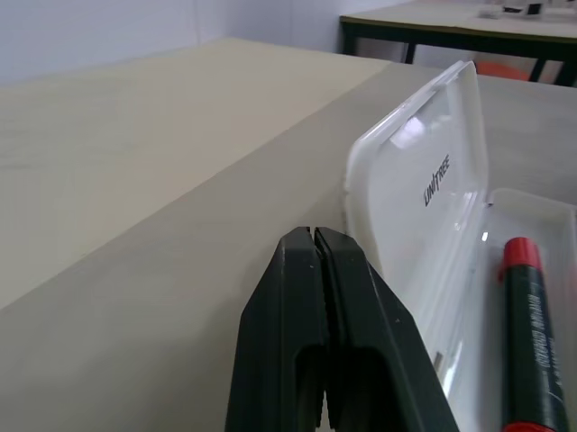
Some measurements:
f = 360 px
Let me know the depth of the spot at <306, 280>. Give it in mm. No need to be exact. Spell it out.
Sixty-eight millimetres
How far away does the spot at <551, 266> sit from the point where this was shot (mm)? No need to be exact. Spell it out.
One hundred ninety-four millimetres
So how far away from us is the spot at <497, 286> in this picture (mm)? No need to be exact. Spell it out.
One hundred seventy-nine millimetres
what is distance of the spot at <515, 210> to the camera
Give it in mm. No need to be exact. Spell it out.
Two hundred thirty-three millimetres
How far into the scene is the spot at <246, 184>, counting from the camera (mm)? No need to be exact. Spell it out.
Two hundred sixty-five millimetres
